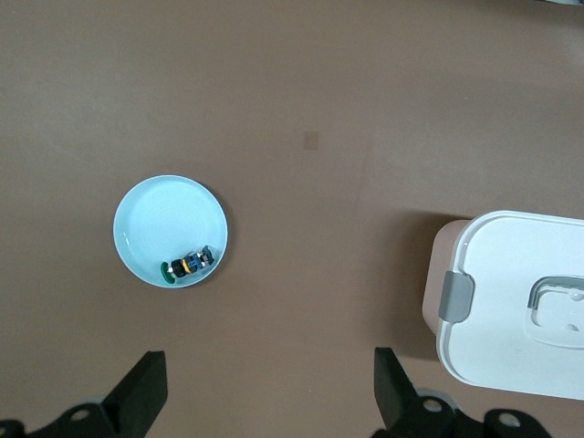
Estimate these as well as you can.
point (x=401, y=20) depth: 56.3 cm.
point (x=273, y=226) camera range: 59.1 cm.
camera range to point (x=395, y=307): 60.7 cm.
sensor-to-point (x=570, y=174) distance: 59.0 cm.
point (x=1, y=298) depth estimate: 59.5 cm.
